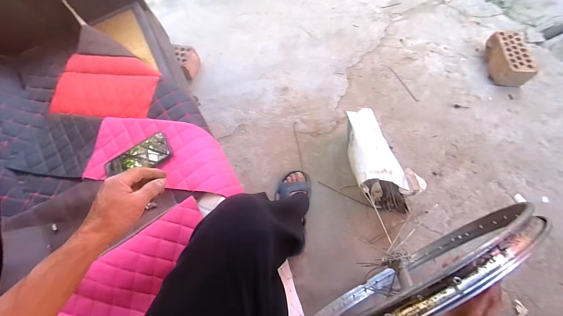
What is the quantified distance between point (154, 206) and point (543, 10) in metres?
1.978

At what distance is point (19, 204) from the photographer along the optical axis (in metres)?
0.569

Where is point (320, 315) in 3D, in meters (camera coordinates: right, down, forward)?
(0.102, 0.408, 0.640)

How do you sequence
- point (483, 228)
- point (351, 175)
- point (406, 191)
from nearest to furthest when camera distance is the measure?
1. point (483, 228)
2. point (406, 191)
3. point (351, 175)

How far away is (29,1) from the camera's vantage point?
0.674 metres

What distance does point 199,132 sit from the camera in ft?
1.953

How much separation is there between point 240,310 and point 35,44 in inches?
36.59

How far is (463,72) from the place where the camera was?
1.036m

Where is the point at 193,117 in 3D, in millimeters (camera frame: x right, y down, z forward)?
(-221, -100, 618)

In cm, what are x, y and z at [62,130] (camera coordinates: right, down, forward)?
(-56.7, -7.1, 63.8)

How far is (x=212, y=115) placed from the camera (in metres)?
1.003

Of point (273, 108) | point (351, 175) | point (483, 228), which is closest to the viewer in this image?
point (483, 228)

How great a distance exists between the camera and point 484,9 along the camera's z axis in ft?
3.948

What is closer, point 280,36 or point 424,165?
point 424,165

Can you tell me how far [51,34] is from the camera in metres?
0.722

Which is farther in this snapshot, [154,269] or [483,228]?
[483,228]

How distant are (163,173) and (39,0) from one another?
0.695 metres

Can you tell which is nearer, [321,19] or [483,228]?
[483,228]

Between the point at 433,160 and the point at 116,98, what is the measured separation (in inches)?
40.57

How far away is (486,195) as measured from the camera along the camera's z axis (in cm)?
83.9

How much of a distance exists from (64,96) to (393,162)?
95.0 centimetres

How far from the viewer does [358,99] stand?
0.999 meters

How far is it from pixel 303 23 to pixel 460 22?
0.755m
